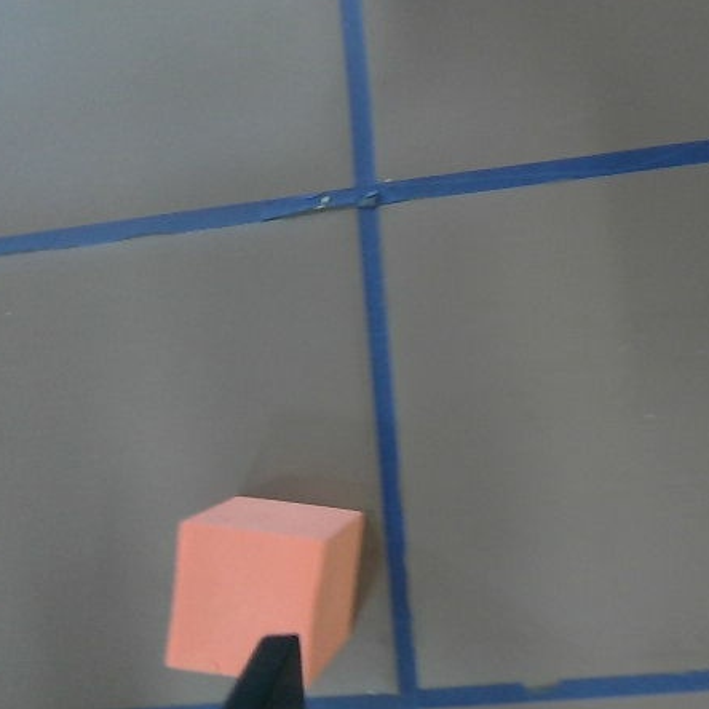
To line up with the block, the gripper must shift left.
The camera is separated from the block by 292 mm.
